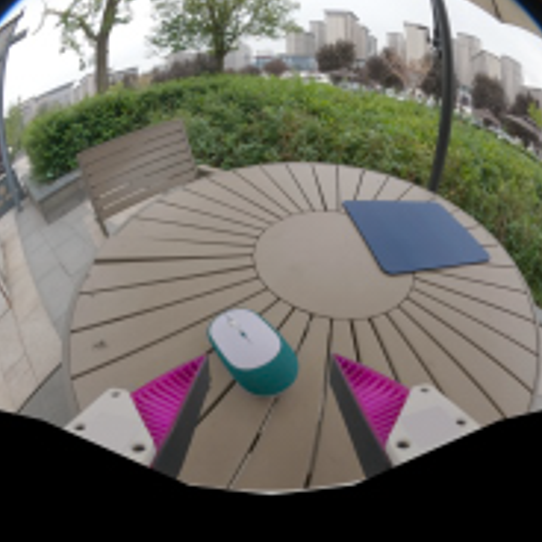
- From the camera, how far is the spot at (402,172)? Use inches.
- 53.2 inches
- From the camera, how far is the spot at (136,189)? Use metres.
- 0.857 metres
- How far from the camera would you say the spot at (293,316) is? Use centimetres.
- 28.2 centimetres
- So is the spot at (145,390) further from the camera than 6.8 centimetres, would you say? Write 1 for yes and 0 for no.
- 1
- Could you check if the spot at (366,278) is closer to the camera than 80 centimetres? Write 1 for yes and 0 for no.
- 1
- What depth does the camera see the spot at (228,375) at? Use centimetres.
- 22.9 centimetres
